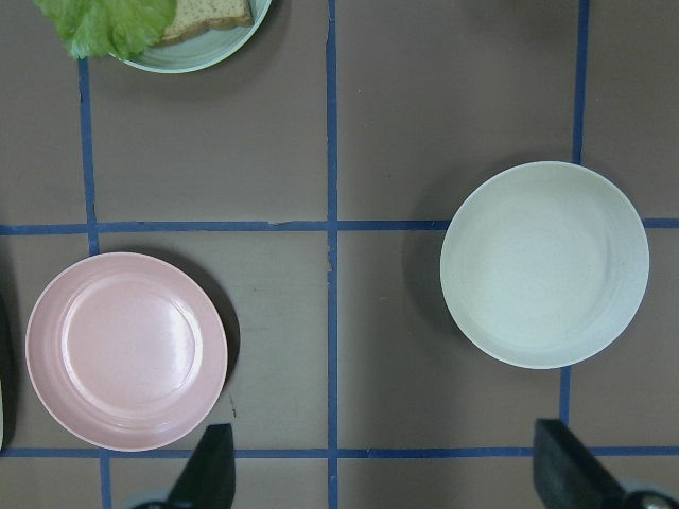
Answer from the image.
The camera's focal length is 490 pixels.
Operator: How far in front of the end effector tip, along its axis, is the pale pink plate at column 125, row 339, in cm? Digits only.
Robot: 34.2
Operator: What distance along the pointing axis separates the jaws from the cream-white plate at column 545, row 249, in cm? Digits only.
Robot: 34.0
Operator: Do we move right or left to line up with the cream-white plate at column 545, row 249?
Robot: right
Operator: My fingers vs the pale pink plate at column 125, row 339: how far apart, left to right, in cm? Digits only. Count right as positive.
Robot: -23.9
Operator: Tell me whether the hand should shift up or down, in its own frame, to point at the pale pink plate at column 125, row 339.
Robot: down
